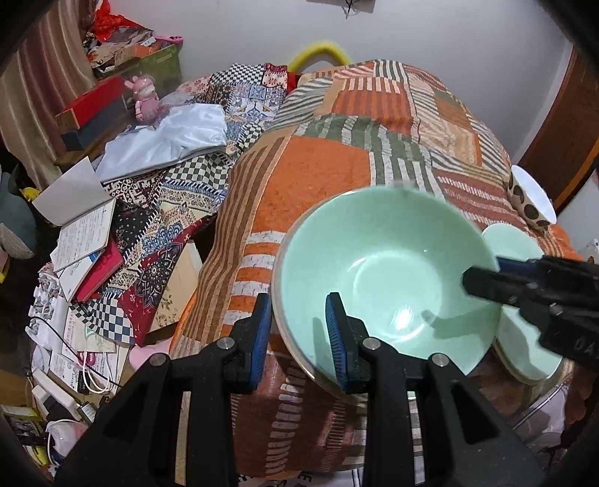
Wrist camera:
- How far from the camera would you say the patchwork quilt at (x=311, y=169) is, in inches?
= 10.3
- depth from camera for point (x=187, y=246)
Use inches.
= 12.1
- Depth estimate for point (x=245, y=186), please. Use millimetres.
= 272
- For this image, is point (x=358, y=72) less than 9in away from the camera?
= no
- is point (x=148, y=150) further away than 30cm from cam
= yes
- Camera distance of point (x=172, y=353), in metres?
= 0.222
